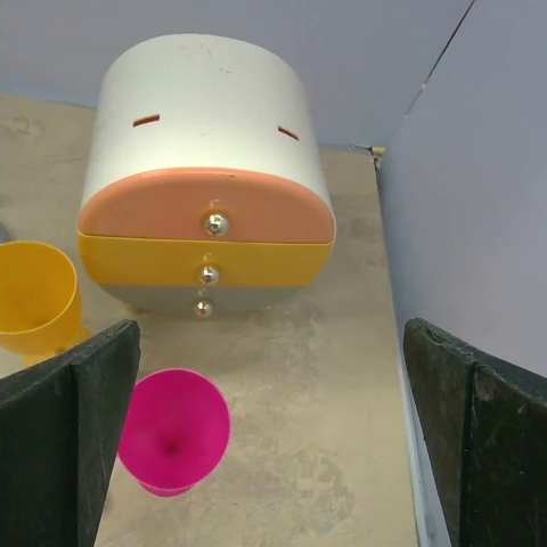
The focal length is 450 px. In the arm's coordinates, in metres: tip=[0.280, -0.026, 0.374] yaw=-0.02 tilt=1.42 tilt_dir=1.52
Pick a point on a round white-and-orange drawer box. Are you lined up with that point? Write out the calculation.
Round white-and-orange drawer box: pixel (207, 217)
Going straight down, the gripper lands at: (214, 447)
Error right in the image ≈ -0.020 m
Error up in the image ≈ 0.162 m
Image right, in the arm's axes = (cos(yaw), sin(yaw)) = (cos(-0.02), sin(-0.02)) = (1.000, -0.020)
Image up, in the arm's axes = (-sin(yaw), cos(yaw)) = (0.020, 1.000)
Move = error right × image right + error up × image up = -0.020 × (1.000, -0.020) + 0.162 × (0.020, 1.000) = (-0.017, 0.162) m
Goal = tip + move = (0.280, -0.026) + (-0.017, 0.162) = (0.263, 0.136) m
Length of the move = √((-0.017)² + 0.162²) = 0.163 m
Lined up (within 0.02 m)? 0.163 ≥ 0.02, so no
